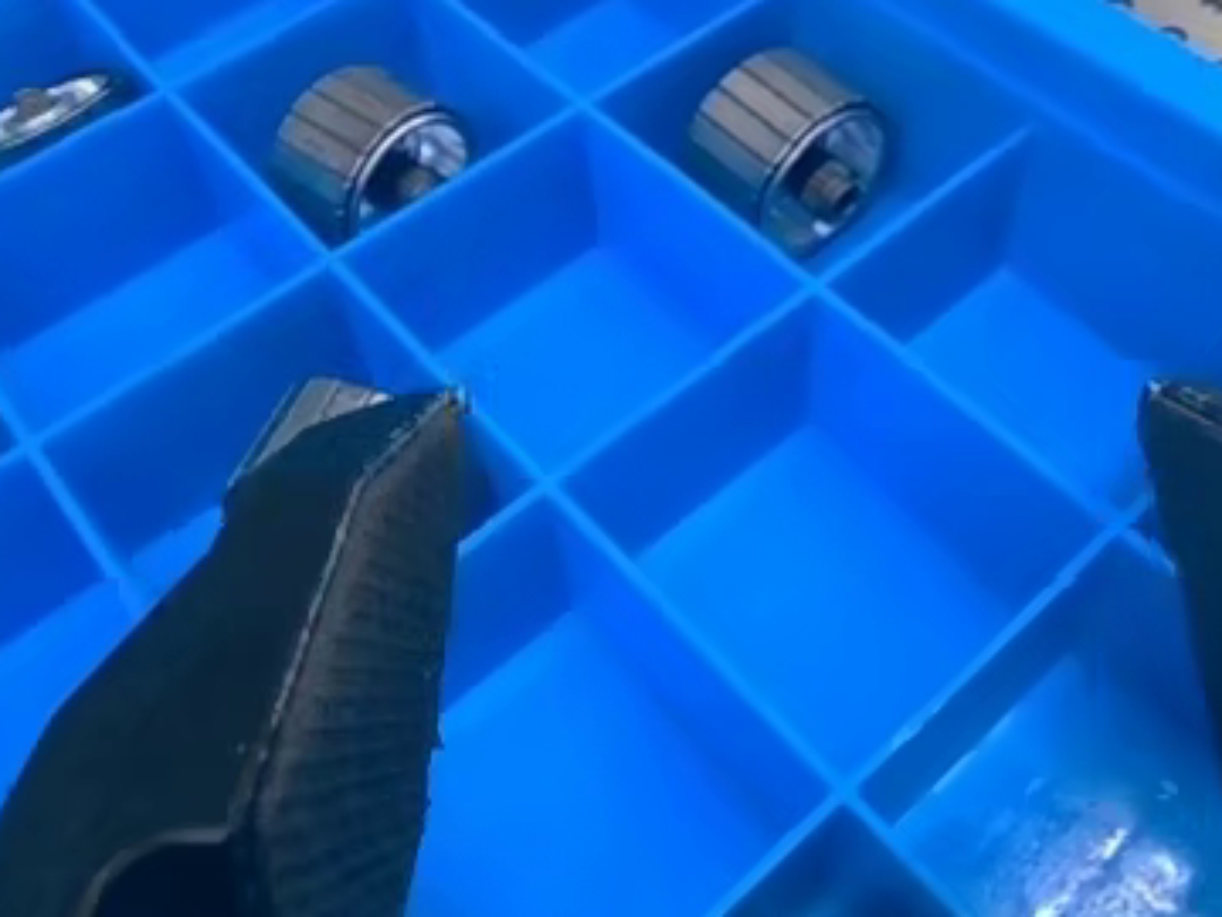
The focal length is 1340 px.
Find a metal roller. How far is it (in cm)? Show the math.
Pixel: (785, 144)
Endpoints: (717, 87), (864, 207)
Apparent size = sqrt((864 - 717)^2 + (207 - 87)^2) = 190 px
Actual size: about 3.4 cm
Distance from the camera = focal length * actual size / apparent size = 1340 * 3.4 / 190 = 24.0 cm
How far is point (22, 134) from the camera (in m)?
0.246
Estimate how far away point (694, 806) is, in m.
0.185
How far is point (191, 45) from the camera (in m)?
0.281
